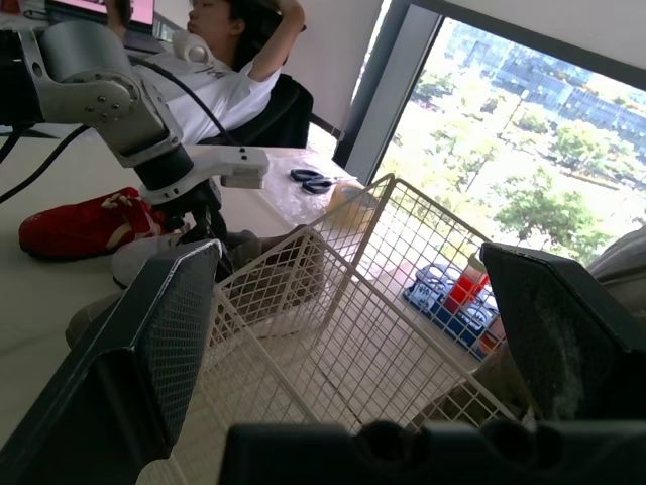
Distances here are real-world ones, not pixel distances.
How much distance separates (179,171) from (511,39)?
81.5cm

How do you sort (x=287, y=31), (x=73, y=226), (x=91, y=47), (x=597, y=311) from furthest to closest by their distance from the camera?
(x=287, y=31) > (x=73, y=226) > (x=91, y=47) > (x=597, y=311)

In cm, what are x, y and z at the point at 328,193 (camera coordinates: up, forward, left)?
(9.2, 78.9, -1.0)

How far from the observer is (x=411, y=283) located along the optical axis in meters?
0.631

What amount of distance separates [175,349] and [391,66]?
118.4 centimetres

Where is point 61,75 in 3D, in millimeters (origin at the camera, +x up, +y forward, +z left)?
(110, 265, 176)

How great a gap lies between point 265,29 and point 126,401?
46.33 inches

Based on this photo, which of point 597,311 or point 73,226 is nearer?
point 597,311

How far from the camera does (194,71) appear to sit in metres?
1.051

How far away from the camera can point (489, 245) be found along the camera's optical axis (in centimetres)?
9.9

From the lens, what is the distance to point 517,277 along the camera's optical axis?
85mm

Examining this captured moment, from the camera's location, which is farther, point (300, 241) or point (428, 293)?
point (428, 293)

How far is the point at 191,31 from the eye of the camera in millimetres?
1080

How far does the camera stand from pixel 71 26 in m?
0.274

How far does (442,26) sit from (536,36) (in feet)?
1.566

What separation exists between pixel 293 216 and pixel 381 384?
332 millimetres

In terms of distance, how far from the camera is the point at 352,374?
43.0cm

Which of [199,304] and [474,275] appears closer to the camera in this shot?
[199,304]

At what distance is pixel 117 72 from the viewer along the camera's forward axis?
278 millimetres

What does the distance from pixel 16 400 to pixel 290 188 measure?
529 millimetres

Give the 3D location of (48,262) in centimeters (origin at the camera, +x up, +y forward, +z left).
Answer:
(-2.5, 42.6, 29.6)

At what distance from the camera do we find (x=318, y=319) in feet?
1.496

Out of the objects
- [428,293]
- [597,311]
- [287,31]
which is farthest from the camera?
[287,31]
